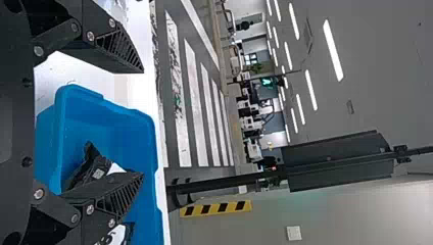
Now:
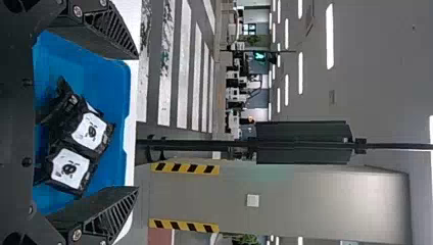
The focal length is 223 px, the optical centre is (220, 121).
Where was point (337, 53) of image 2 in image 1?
[344, 62]
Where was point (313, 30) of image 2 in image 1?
[313, 46]
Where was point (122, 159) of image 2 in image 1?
[158, 221]
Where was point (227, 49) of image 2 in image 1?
[233, 81]
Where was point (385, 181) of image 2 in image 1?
out of view
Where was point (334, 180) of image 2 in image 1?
[379, 196]
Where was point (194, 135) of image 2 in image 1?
[217, 171]
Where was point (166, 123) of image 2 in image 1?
[188, 163]
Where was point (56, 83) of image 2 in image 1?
[83, 149]
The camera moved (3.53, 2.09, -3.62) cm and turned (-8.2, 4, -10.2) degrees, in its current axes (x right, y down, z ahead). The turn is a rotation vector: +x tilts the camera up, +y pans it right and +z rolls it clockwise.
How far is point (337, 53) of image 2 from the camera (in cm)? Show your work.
Match in image 1: (344, 62)
Lens distortion: small
With the camera's turn undone = (344, 62) rotated by (8.2, -4, 10.2) degrees = (340, 52)
Disparity in x = 340 - 337 = 3 px, too small to triangulate
Estimated depth: about 402.3 cm
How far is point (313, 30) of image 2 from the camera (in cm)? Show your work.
Match in image 1: (313, 46)
Lens distortion: small
With the camera's turn undone = (313, 46) rotated by (8.2, -4, 10.2) degrees = (315, 29)
Disparity in x = 315 - 313 = 2 px, too small to triangulate
Estimated depth: about 556.1 cm
